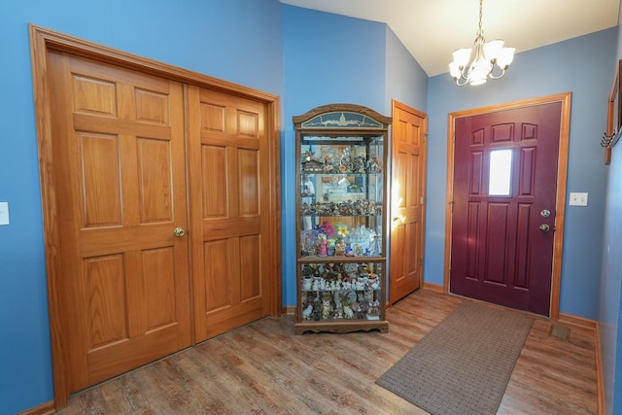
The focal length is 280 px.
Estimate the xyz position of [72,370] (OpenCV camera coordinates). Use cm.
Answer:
(-145, 99, 171)

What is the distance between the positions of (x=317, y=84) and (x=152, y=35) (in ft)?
4.48

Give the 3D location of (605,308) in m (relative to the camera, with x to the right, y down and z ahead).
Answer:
(1.82, 0.62, 1.74)

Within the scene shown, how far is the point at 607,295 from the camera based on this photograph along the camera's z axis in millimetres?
1632

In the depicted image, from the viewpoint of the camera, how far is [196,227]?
220cm

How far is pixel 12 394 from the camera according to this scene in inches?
58.1

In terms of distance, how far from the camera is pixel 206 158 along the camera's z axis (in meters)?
2.24

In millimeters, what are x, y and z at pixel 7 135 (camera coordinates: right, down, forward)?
(-1531, -363, 1417)

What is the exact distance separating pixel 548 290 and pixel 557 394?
4.36 ft

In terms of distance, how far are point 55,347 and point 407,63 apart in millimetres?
3712

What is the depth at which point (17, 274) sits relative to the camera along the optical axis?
148 cm

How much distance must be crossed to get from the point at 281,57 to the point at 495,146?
2368mm

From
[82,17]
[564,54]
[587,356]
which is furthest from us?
[564,54]

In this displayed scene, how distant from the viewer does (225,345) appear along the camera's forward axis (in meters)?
2.27

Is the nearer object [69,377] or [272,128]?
[69,377]

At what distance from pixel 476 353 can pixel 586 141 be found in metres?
2.11

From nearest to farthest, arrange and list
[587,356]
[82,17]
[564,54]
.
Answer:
[82,17]
[587,356]
[564,54]

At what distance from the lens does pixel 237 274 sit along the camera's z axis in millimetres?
2504

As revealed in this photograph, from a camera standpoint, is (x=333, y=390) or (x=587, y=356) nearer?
(x=333, y=390)

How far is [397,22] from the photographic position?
2.67 metres

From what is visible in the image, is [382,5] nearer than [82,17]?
No

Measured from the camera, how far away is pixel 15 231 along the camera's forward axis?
1466 millimetres

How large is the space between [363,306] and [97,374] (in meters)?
2.01
